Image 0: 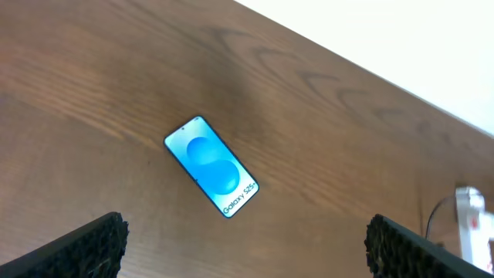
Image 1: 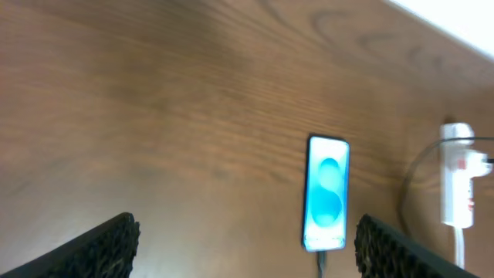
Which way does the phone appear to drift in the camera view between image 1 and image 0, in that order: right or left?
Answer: Left
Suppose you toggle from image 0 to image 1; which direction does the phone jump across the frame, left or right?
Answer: Right
